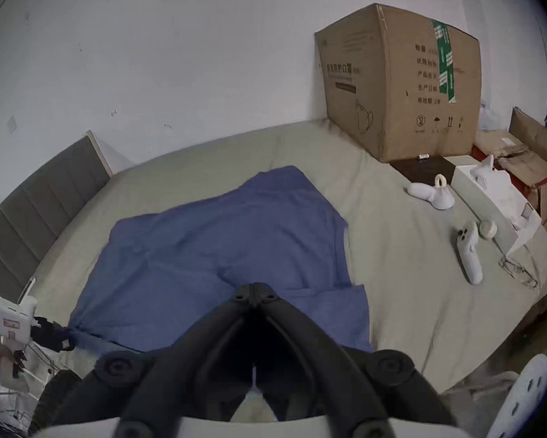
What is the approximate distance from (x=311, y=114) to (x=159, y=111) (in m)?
0.89

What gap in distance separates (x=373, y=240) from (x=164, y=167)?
96.4 centimetres

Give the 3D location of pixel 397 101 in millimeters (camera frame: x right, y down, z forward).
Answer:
(378, -332, 441)

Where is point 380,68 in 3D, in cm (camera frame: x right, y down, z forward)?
(32.1, -41.3, 39.8)

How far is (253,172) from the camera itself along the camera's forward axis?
638 mm

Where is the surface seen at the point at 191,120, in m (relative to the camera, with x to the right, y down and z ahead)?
(-0.463, -0.560, 0.964)

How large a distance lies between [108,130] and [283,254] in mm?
1365

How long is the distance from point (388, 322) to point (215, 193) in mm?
544

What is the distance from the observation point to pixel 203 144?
1020 millimetres

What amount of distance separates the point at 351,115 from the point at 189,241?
76.5 cm

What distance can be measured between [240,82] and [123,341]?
1.14m

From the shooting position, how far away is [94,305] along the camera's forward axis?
1.012ft

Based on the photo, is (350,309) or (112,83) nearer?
(350,309)

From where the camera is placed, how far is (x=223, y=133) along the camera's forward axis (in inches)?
40.96

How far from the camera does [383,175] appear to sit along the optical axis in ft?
1.70

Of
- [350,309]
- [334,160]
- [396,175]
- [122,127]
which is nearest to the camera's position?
[350,309]

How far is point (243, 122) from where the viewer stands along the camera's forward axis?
101.0 centimetres

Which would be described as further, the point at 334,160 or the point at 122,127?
the point at 122,127

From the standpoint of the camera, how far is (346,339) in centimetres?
24.2

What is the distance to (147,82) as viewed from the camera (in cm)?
76.3

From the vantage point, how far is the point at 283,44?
0.74 metres

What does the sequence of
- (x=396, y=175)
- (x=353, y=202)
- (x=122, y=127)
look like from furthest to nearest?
(x=122, y=127) → (x=396, y=175) → (x=353, y=202)

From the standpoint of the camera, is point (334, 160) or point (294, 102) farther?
point (294, 102)
